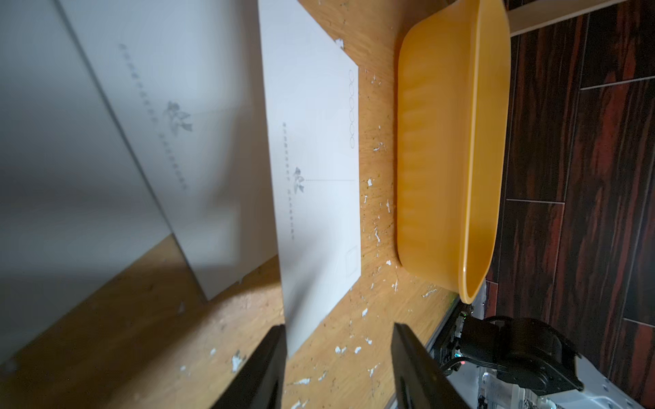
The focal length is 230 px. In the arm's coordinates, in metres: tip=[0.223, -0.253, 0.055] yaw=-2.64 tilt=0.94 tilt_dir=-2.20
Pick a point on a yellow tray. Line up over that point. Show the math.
Yellow tray: at (442, 141)
Going straight down, the gripper lands at: (285, 308)
Error right in the picture ≈ 0.118 m
Error up in the picture ≈ 0.086 m
Picture right, in the arm's axes = (cos(yaw), sin(yaw)) = (cos(-2.64), sin(-2.64)) = (-0.877, -0.481)
Picture up, in the arm's axes = (-sin(yaw), cos(yaw)) = (0.481, -0.877)
Move = error right · picture right + error up · picture up = 0.118 · (-0.877, -0.481) + 0.086 · (0.481, -0.877) = (-0.062, -0.132) m
New position = tip + move = (0.223, -0.253) + (-0.062, -0.132) = (0.161, -0.385) m
Distance to move = √((-0.062)² + (-0.132)²) = 0.146 m
Lined up already (within 0.02 m)? 0.146 ≥ 0.02, so no
